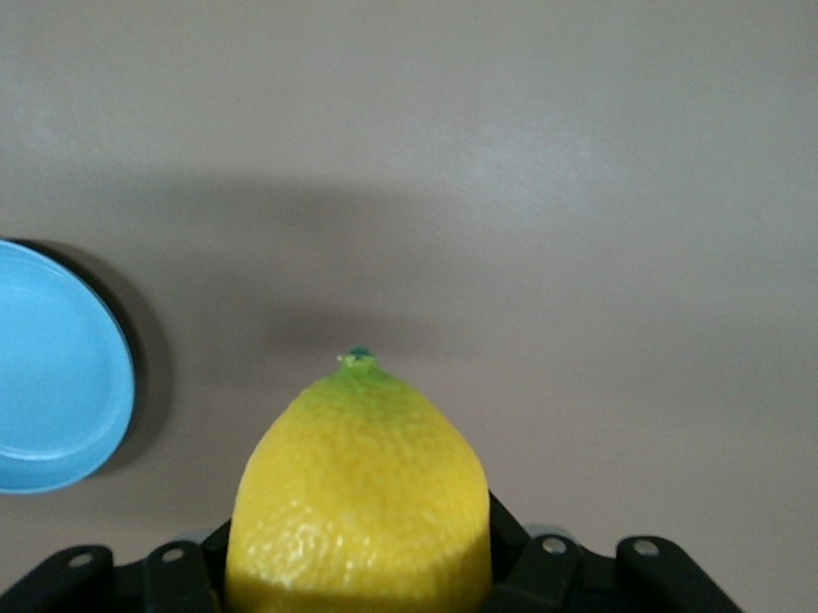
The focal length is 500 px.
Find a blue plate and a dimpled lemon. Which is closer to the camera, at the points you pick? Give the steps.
Blue plate: at (67, 367), depth ~ 37.2 cm
Dimpled lemon: at (362, 511), depth ~ 9.0 cm
Compare the depths: 9.0 < 37.2
Answer: dimpled lemon
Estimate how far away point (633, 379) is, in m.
0.38
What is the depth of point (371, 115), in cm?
33.6
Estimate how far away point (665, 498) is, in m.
0.40
